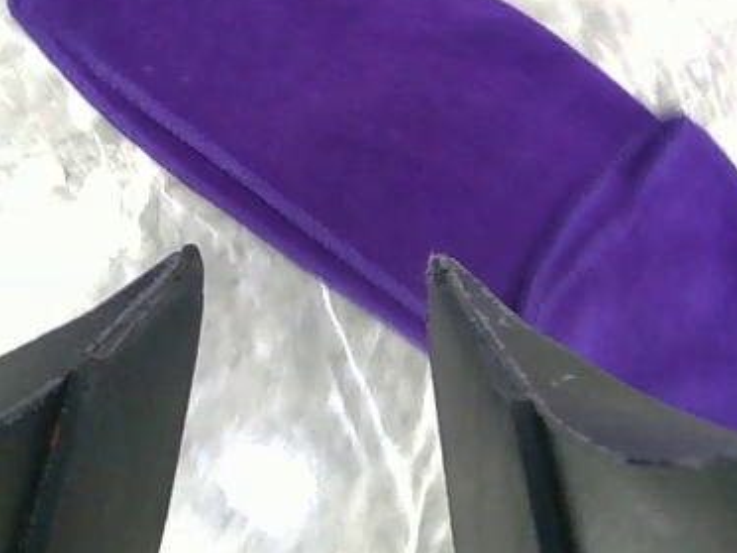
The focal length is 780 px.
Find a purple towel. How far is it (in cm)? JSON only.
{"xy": [238, 6], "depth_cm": 31.9}
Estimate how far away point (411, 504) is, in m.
0.32
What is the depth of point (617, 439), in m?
0.07
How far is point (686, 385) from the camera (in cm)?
35.5
